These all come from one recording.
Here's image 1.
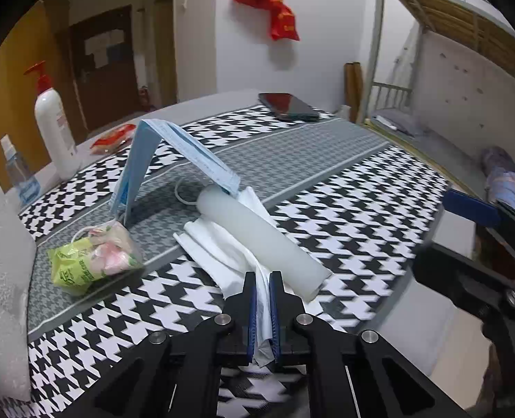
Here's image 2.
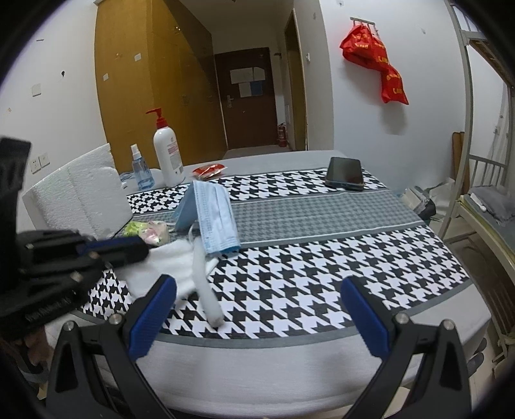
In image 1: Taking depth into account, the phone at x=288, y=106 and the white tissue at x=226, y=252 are 0.328 m apart.
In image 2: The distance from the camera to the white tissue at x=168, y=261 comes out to 0.199 m.
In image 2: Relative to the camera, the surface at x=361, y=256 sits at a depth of 0.202 m.
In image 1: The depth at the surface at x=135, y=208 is 0.179 m.
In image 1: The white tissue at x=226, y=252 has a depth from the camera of 0.138 m.
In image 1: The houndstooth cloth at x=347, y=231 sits 0.161 m from the camera.
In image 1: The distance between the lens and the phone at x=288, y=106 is 0.365 m.
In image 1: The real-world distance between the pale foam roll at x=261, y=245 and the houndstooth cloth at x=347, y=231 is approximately 0.077 m.
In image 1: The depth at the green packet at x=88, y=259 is 0.102 m.
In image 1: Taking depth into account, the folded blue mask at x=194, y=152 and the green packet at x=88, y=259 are 0.111 m apart.
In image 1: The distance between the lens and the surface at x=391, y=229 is 0.163 m.
